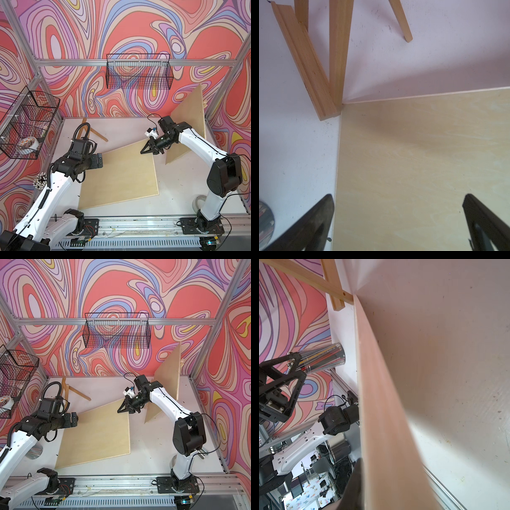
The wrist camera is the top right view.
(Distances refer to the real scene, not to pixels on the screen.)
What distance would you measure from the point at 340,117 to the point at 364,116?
2.15 inches

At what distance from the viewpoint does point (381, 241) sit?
21.8 cm

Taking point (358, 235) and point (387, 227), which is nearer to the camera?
point (387, 227)

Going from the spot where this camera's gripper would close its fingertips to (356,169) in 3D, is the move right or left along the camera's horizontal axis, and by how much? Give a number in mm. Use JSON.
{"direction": "left", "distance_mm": 56}

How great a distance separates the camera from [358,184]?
0.245 metres

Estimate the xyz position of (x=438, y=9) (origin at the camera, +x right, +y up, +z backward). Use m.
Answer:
(0.128, 0.258, -0.317)

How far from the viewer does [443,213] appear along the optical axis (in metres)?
0.177

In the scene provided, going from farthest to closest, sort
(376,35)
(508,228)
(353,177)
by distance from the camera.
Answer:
(376,35) > (353,177) > (508,228)

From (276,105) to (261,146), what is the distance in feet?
0.230

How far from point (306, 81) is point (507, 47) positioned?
0.451m

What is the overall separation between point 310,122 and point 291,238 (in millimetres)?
237

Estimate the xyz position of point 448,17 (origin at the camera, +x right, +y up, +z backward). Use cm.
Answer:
(15.4, 23.9, -31.7)

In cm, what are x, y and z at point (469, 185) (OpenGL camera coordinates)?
(10.4, -6.9, -16.3)

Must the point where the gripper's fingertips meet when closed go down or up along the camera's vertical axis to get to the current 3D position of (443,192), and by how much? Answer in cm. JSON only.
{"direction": "down", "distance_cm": 3.3}

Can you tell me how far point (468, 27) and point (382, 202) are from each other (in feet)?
1.330

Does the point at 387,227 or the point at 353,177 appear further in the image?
the point at 353,177

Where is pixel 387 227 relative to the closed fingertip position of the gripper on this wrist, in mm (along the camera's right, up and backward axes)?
(-4, -96, -119)

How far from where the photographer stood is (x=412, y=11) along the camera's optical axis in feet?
1.023

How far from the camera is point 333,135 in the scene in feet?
0.901

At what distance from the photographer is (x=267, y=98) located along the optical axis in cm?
27.9

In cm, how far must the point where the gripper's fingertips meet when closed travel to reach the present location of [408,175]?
11.3

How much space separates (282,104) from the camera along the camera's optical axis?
0.278 meters

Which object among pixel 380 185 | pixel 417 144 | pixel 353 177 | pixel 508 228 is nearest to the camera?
pixel 508 228

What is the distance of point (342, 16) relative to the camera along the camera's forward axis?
0.126 m

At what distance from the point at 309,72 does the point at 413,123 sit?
0.593 feet

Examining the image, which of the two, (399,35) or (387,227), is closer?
(387,227)

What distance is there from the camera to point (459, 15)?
31.9 cm
